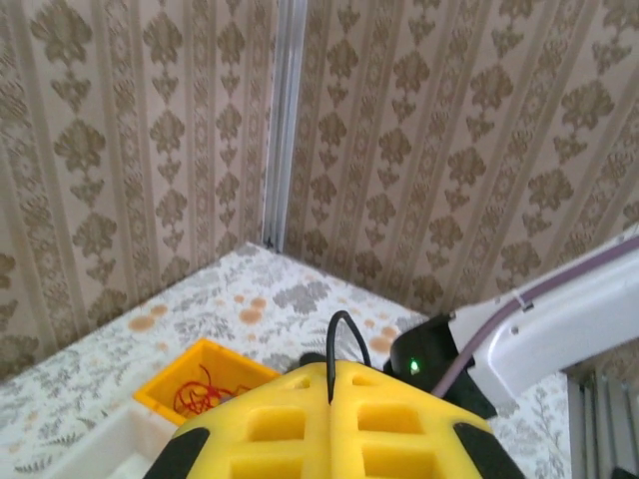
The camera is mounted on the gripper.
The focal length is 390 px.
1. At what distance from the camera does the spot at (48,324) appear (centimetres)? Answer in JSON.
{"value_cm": 56.2}
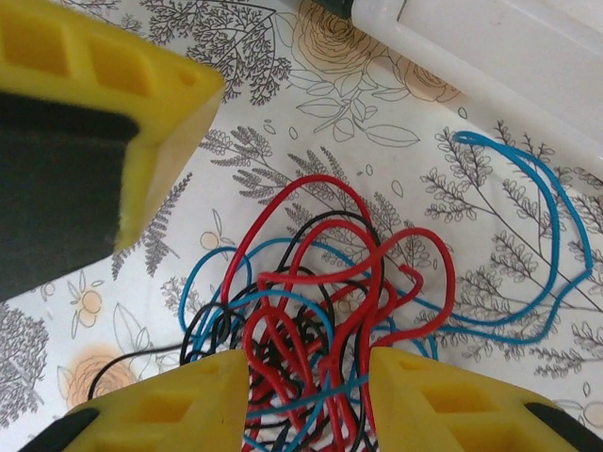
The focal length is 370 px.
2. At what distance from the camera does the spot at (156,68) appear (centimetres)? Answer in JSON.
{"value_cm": 6.1}
